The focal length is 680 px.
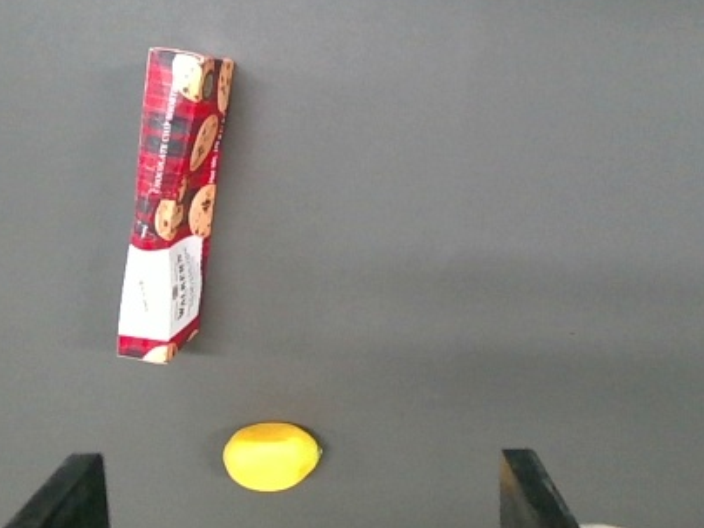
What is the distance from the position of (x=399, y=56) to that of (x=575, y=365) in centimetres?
30.8

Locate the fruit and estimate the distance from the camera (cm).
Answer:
[270, 457], 57.3 cm

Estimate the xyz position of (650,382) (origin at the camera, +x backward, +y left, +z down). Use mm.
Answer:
(-607, -267, 105)

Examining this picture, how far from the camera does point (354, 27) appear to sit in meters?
0.525

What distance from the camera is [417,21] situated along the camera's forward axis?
52.4 centimetres

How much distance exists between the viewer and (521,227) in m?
0.568

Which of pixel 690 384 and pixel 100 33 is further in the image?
pixel 690 384

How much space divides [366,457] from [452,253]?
7.95 inches

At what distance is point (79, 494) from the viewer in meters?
0.126

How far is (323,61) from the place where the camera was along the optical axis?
0.531 m

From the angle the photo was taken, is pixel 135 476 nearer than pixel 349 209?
No

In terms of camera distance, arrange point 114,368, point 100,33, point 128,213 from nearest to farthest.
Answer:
point 100,33 → point 128,213 → point 114,368

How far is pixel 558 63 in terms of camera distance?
0.534 meters

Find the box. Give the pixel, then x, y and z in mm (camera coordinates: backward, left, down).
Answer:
(176,203), at (-492, 128, -45)

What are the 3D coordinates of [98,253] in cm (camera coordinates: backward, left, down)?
(-56.2, 21.2, -0.9)

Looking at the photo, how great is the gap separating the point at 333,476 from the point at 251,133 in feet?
1.036

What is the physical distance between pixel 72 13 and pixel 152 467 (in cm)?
39.4

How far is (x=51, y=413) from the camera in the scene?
0.598m

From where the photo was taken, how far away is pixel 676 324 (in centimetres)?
59.3
